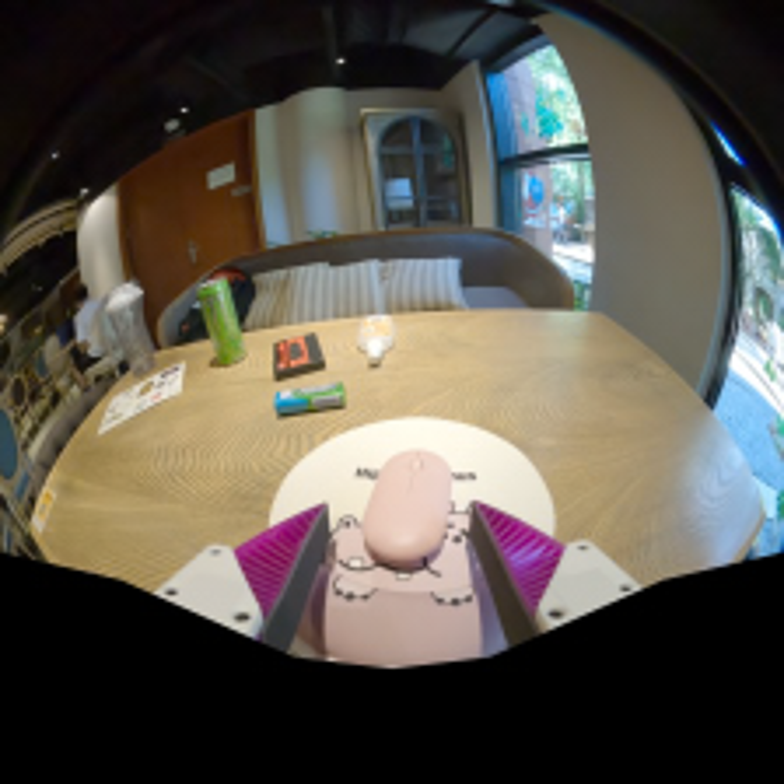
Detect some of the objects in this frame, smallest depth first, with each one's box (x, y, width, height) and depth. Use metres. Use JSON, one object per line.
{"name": "pink computer mouse", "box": [364, 452, 88, 115], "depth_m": 0.208}
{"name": "white round placemat", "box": [270, 416, 286, 120], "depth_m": 0.266}
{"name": "green battery", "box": [273, 382, 73, 34], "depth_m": 0.346}
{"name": "green can", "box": [196, 280, 49, 84], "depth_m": 0.451}
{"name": "black and red box", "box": [273, 332, 53, 50], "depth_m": 0.453}
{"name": "striped cushion", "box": [284, 262, 48, 64], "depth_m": 1.200}
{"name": "striped cushion", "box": [382, 259, 87, 53], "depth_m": 1.207}
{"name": "striped cushion", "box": [329, 259, 56, 59], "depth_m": 1.208}
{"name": "striped cushion", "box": [242, 270, 48, 62], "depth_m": 1.273}
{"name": "grey sofa", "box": [158, 228, 416, 118], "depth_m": 1.347}

